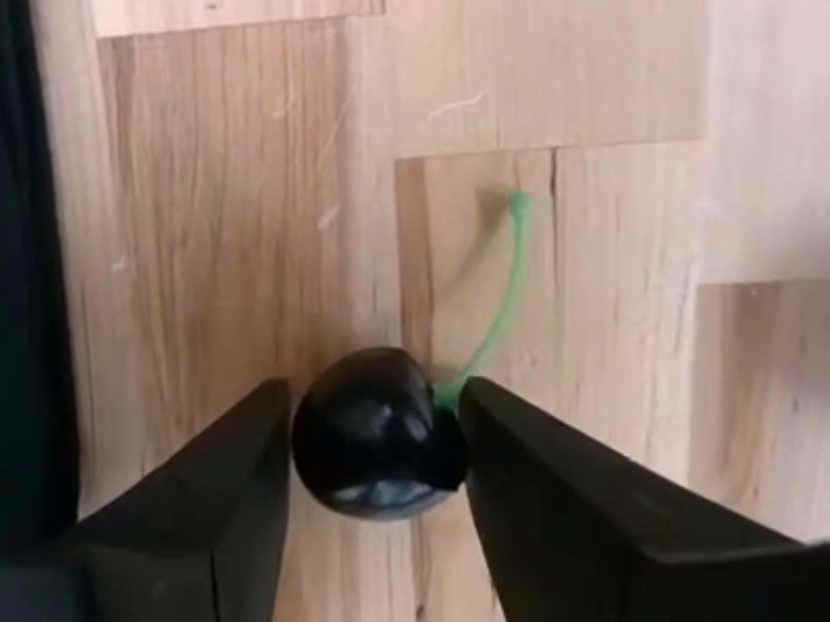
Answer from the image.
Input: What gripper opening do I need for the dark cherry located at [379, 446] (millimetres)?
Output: Somewhere near 23 millimetres.
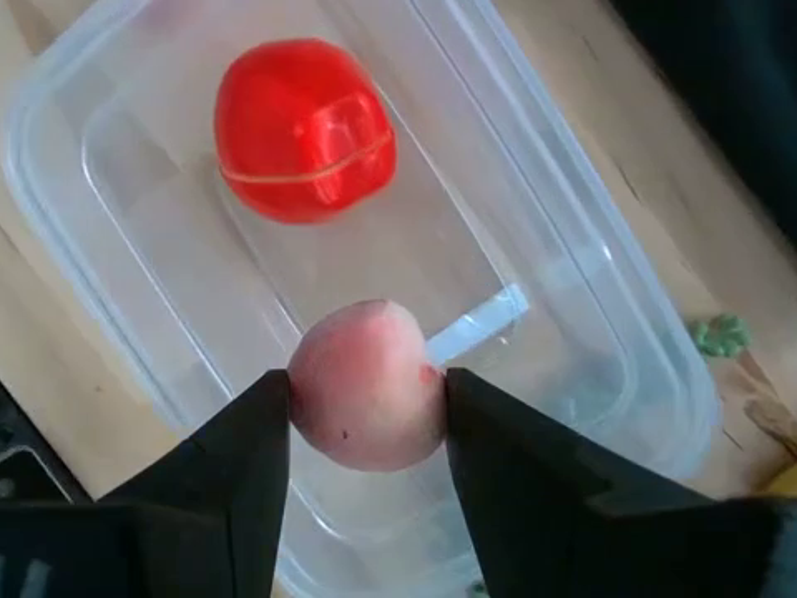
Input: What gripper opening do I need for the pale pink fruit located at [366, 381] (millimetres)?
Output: Somewhere near 28 millimetres.
